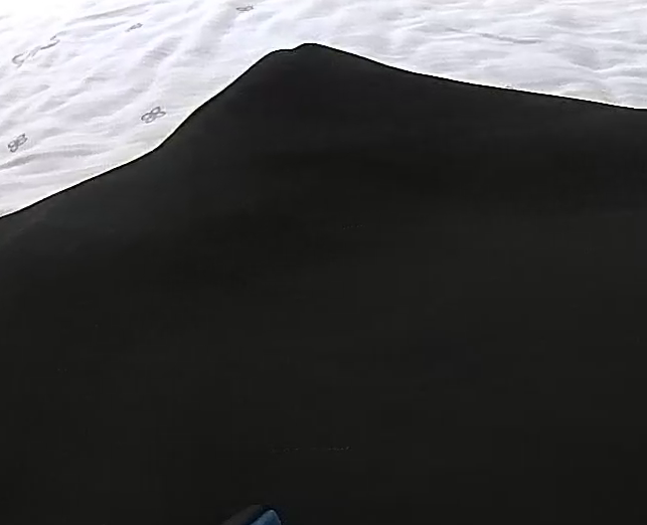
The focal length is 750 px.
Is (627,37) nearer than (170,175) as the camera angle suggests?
No

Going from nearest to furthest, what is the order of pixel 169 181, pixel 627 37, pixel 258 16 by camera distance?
pixel 169 181
pixel 627 37
pixel 258 16

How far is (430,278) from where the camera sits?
0.200 metres

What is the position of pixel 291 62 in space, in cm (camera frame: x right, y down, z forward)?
(-1.4, -7.2, 26.7)

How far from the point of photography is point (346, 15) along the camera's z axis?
0.414 metres

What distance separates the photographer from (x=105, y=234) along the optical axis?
0.724 ft

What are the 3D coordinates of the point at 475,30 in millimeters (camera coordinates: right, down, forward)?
(73, -120, 368)

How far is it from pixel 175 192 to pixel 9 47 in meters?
0.392

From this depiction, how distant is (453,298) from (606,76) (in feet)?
0.566

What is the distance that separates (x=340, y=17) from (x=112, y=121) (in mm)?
141

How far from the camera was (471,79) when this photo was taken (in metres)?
0.322

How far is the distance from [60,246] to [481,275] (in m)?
0.125

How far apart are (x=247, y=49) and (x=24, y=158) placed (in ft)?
0.431

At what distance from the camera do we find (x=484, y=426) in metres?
0.159

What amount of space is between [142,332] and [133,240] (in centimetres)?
3.5

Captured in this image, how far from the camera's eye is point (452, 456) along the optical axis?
0.155 meters

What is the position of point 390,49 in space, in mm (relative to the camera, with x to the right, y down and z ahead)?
(30, -106, 362)

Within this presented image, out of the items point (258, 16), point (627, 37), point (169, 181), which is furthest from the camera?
point (258, 16)

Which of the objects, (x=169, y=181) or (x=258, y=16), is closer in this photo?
(x=169, y=181)

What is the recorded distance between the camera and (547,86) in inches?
12.08

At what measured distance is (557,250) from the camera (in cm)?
20.3

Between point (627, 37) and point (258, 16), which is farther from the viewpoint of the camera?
point (258, 16)

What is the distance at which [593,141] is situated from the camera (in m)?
0.240
